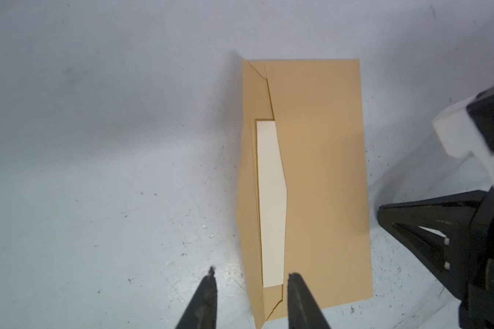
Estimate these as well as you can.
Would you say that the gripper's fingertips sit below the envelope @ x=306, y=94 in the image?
Yes.
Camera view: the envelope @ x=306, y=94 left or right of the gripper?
Right.
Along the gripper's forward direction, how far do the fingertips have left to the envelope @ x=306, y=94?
14.8 cm.
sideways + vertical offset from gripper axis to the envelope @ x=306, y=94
Right 5.7 cm; up 2.7 cm.
